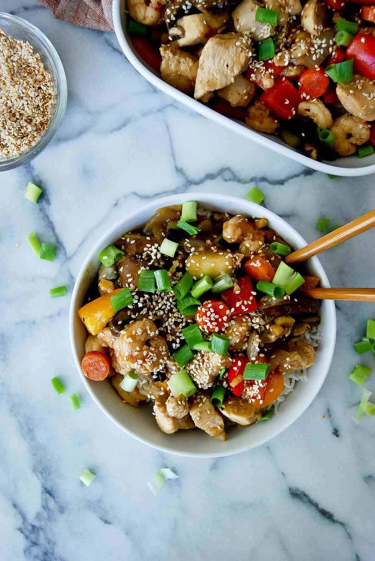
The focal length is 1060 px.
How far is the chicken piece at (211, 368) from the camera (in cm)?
65.5
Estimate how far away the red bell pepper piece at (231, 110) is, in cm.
66.8
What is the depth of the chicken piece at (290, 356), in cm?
65.7
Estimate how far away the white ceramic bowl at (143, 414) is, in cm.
66.6
